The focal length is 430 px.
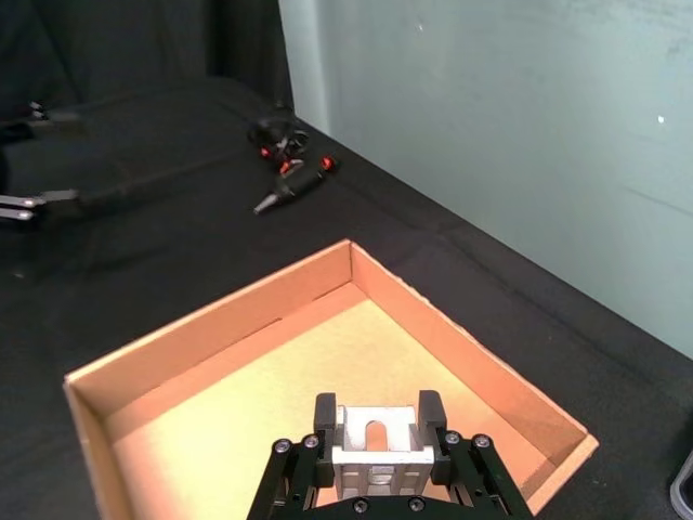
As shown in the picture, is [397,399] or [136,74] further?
[136,74]

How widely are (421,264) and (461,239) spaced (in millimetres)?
50

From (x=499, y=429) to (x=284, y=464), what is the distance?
0.548ft

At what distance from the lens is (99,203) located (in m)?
0.441

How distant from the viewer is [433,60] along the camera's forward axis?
703 millimetres

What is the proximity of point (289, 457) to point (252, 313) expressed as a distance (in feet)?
0.564

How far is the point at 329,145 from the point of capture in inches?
19.09

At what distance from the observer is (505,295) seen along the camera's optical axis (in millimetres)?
330

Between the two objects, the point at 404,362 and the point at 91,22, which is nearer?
the point at 404,362

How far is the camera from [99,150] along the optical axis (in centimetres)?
53.3

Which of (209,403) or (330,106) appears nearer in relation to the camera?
(209,403)

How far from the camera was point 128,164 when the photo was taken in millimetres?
502

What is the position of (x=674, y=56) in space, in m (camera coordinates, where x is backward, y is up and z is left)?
(-0.436, 0.210, -0.338)

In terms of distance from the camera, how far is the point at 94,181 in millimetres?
473

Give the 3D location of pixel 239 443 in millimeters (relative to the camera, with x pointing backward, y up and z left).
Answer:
(-246, -106, 61)

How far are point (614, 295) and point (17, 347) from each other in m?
0.688

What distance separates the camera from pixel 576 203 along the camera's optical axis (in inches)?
23.28
